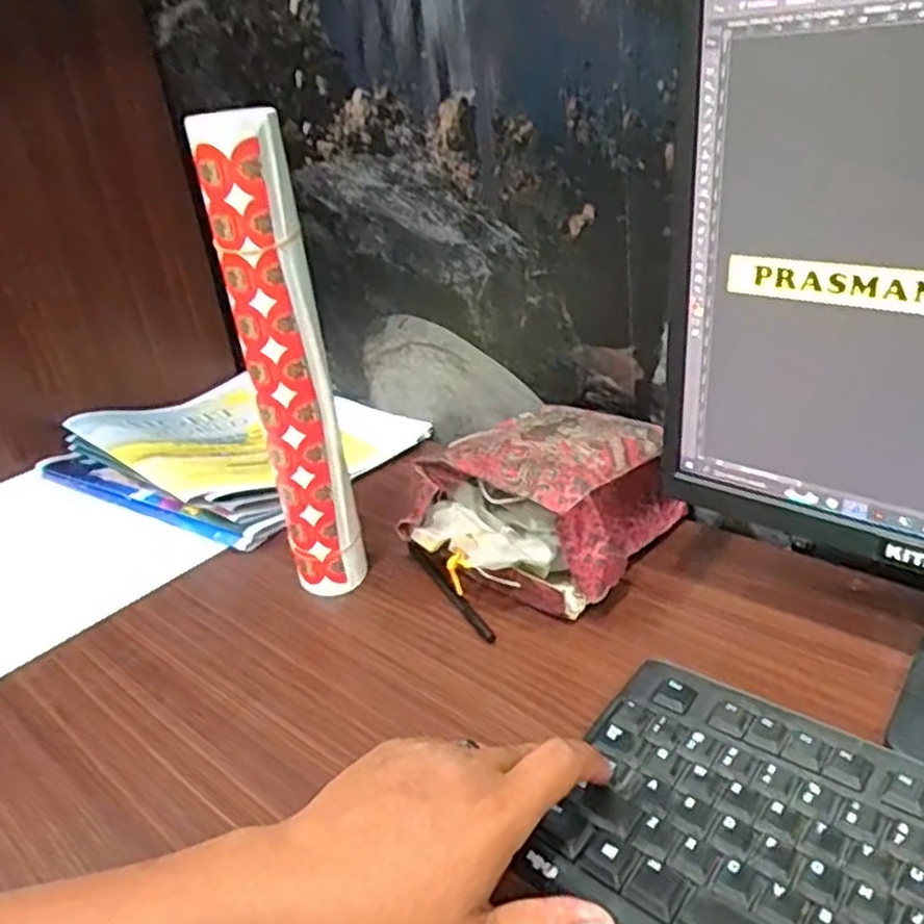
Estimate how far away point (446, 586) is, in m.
0.56
